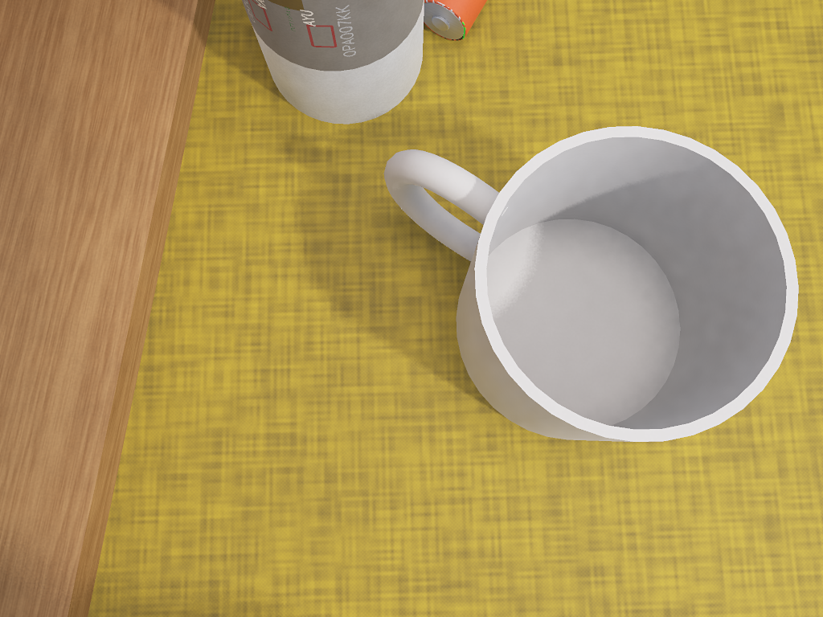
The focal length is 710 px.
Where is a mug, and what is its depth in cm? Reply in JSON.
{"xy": [613, 283], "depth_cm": 25.5}
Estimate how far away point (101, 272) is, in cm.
24.4
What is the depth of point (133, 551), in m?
0.243
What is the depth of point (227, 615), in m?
0.239
